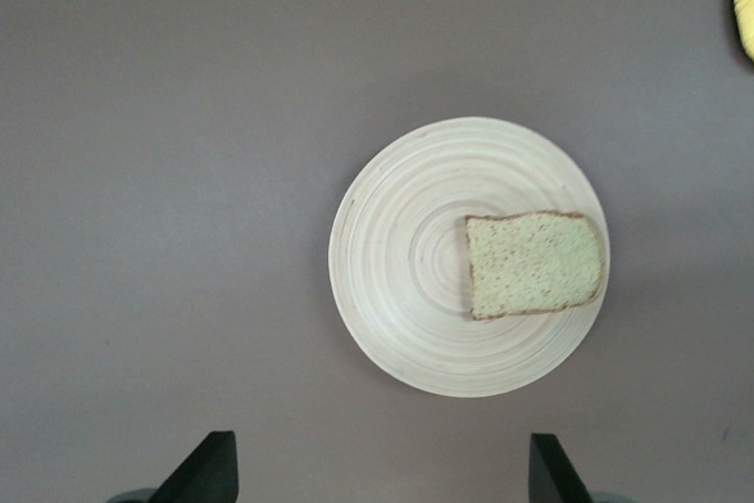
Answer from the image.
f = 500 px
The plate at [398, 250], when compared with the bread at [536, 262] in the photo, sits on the left.
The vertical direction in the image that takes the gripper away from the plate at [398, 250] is down.
